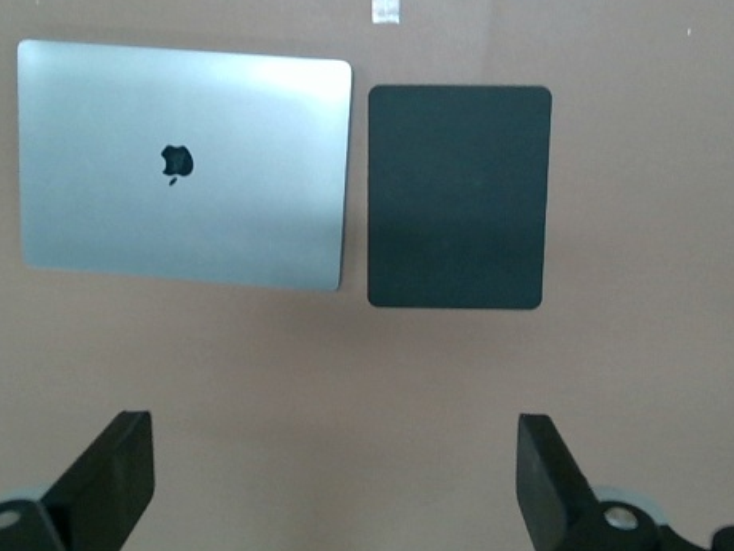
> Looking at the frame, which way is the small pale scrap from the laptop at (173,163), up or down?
Up
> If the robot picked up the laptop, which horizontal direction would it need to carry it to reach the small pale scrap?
Right
